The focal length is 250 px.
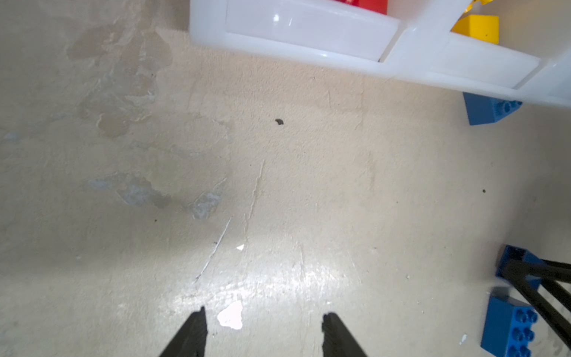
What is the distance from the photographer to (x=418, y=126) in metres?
0.21

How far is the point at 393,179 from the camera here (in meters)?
0.20

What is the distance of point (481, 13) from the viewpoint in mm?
221

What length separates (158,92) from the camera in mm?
135

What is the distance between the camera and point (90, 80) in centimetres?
12.2

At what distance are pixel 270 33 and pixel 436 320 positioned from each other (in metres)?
0.25

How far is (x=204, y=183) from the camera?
14.5 centimetres

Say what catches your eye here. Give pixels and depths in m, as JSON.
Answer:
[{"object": "oblong blue lego", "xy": [507, 332], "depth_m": 0.233}]

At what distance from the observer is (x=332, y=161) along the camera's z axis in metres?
0.18

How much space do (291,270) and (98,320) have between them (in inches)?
4.49

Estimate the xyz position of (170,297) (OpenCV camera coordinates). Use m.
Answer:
(-0.068, 0.065, 0.140)

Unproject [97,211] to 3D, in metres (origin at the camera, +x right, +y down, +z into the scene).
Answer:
(-0.100, 0.016, 0.125)

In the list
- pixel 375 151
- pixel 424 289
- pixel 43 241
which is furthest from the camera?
pixel 424 289

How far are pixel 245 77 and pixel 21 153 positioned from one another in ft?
0.40

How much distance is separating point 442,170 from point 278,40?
6.81 inches

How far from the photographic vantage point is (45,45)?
0.11 m

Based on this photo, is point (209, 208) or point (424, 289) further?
point (424, 289)

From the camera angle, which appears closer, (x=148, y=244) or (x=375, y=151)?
(x=148, y=244)
